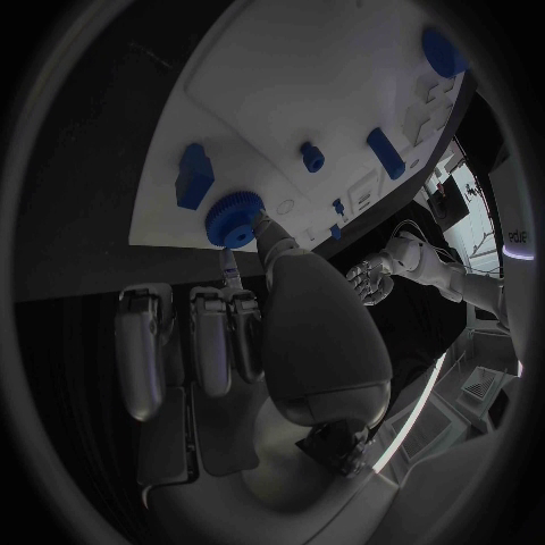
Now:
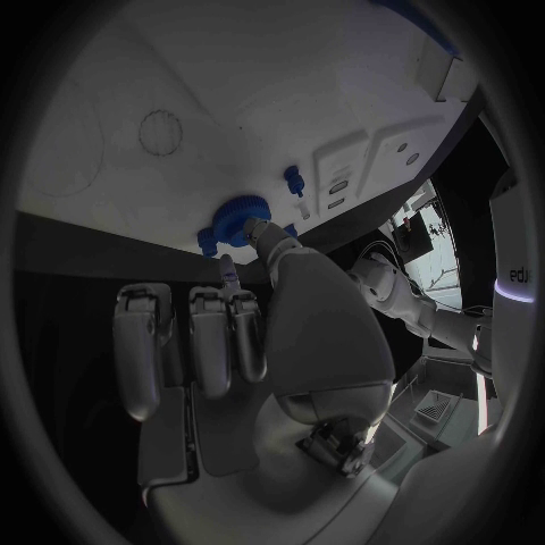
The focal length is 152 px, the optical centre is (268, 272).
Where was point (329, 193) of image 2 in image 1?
[359, 203]
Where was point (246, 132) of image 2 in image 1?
[317, 196]
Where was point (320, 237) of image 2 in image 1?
[359, 224]
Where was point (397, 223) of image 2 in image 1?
[432, 190]
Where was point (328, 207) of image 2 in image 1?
[359, 209]
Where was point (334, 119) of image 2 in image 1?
[356, 174]
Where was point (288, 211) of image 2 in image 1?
[334, 218]
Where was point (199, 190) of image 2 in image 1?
[292, 223]
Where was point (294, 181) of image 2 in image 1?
[339, 208]
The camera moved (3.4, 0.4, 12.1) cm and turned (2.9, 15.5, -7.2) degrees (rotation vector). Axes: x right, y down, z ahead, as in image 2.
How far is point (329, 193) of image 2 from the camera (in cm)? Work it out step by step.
Match in image 1: (359, 203)
Lens distortion: too large to triangulate
Depth: about 16.4 cm
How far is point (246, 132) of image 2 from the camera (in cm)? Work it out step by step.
Match in image 1: (317, 196)
Lens distortion: too large to triangulate
Depth: about 7.7 cm
